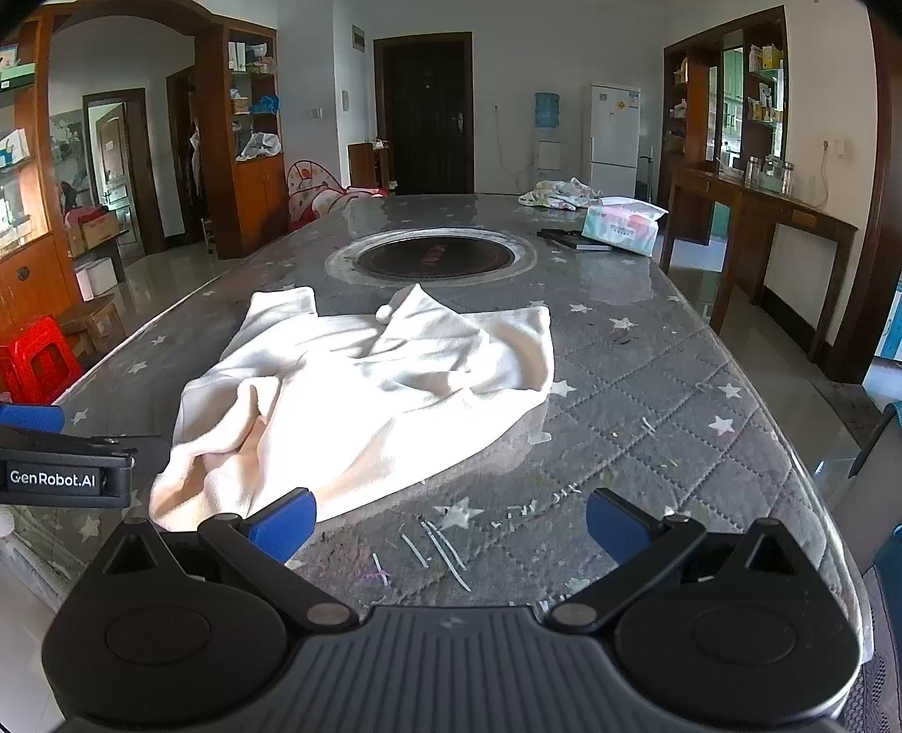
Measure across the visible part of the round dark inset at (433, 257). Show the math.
True size: about 23.2 cm
Edge pixels: (356, 261), (514, 253)
Size in pixels = sqrt((514 - 356)^2 + (261 - 253)^2) = 158 px
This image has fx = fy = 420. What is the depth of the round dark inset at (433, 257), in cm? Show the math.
Distance from the camera = focal length * true size / size in pixels = 420 * 23.2 / 158 = 61.7 cm
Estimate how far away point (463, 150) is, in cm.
397.7
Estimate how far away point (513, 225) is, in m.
0.756
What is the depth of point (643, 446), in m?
0.252
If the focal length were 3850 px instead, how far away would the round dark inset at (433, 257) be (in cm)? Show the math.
Distance from the camera = focal length * true size / size in pixels = 3850 * 23.2 / 158 = 565.3 cm
